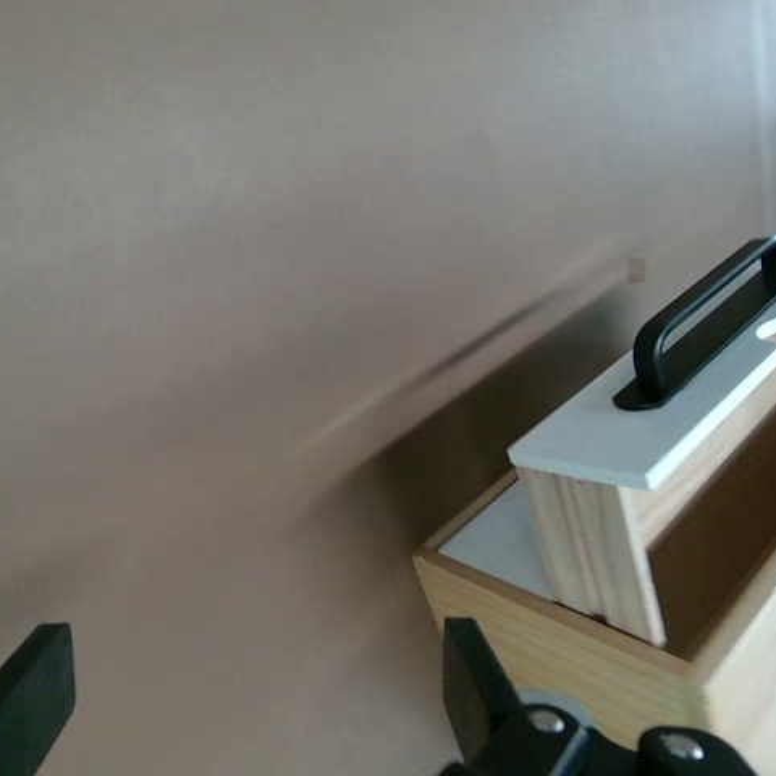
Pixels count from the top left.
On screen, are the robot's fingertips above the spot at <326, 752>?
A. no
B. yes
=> B
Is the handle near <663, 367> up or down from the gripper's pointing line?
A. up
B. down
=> A
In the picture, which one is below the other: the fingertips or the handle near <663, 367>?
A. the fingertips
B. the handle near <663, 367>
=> A
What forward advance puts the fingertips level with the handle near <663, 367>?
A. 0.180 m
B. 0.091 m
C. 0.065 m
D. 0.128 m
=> A
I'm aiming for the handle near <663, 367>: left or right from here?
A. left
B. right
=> B
